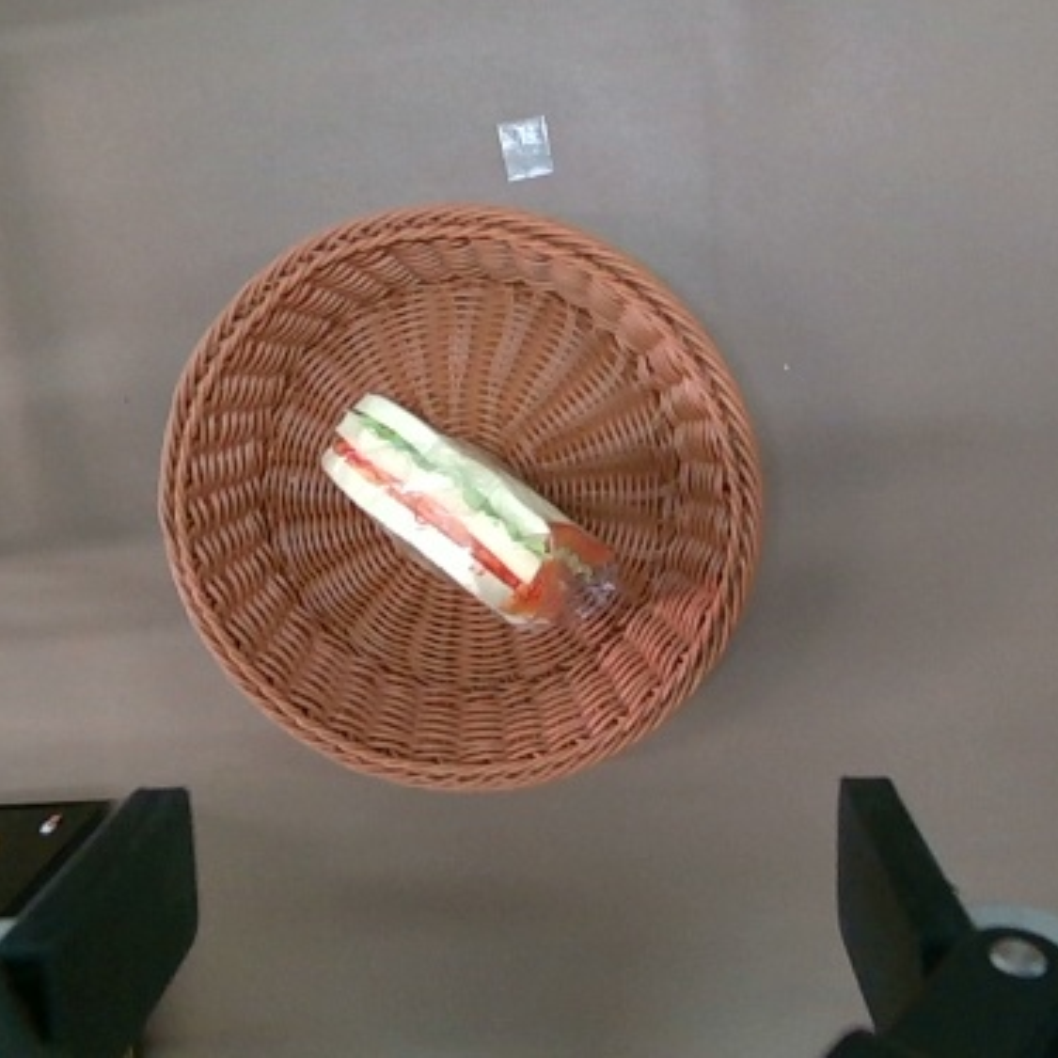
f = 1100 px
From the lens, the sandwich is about 0.49 metres away.
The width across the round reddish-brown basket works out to 0.29 metres.
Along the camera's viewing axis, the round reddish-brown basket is 0.57 metres out.
